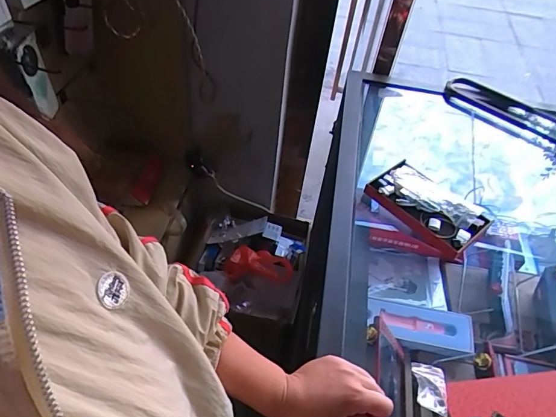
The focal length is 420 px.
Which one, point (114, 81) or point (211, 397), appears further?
point (114, 81)

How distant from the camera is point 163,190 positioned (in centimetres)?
121.9

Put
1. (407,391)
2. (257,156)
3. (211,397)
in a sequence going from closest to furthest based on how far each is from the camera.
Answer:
1. (211,397)
2. (407,391)
3. (257,156)

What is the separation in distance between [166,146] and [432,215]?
74.3 centimetres

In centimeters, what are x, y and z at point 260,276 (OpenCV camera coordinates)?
(-5.1, 19.9, 122.2)

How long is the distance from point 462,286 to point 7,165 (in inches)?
34.75

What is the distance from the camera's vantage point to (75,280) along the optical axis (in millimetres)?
223

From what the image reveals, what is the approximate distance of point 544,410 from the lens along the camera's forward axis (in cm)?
48.0

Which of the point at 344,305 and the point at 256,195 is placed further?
the point at 256,195

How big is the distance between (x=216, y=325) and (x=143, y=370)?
7.22 inches

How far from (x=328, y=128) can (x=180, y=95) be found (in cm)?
138.8

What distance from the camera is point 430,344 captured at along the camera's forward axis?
29.43 inches

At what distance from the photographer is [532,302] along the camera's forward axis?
867 mm

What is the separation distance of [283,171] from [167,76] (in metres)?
0.63

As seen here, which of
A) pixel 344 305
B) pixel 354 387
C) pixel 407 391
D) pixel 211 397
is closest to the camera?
pixel 211 397

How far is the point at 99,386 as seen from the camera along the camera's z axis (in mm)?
205

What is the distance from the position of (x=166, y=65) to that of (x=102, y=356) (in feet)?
2.75

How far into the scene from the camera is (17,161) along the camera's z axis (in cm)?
21.1

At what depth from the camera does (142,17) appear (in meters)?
0.81

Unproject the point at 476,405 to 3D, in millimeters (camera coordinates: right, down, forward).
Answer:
(228, 227, 479)

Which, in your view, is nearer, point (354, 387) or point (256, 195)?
point (354, 387)

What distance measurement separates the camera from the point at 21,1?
0.66 m

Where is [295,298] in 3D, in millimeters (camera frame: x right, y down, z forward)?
(51, 258, 1192)
